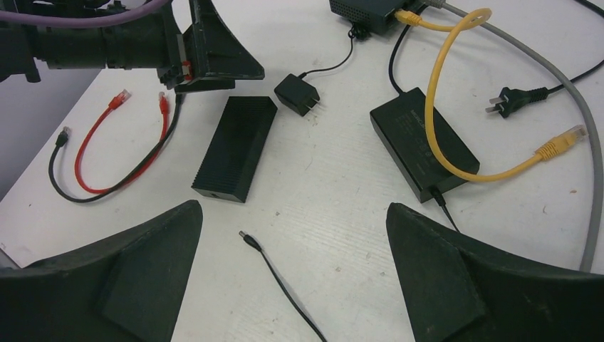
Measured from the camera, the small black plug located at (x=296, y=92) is 39.2 cm away.
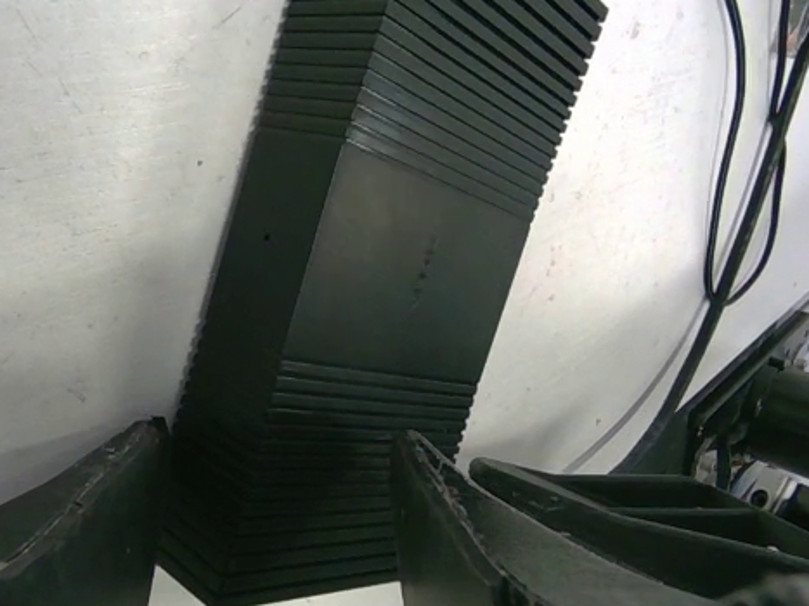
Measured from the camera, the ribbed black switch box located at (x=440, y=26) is 13.6 cm away.
